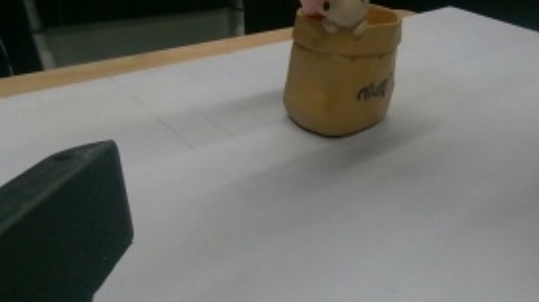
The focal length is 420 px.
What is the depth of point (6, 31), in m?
1.345
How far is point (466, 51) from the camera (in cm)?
48.9
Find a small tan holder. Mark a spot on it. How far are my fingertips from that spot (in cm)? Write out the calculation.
Where the fingertips would meet: pixel (335, 164), depth: about 10.8 cm
Small tan holder: pixel (342, 64), depth: about 27.5 cm
Forward = object depth - fingertip depth = 27.5 - 10.8 = 16.7 cm
Right of the fingertips: about 1.2 cm
Down from the fingertips: about -7.3 cm
Straight-line distance = sqrt(forward^2 + right^2 + down^2) = sqrt(16.7^2 + 1.2^2 + (-7.3)^2) = 18.3 cm
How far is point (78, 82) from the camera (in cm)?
35.8
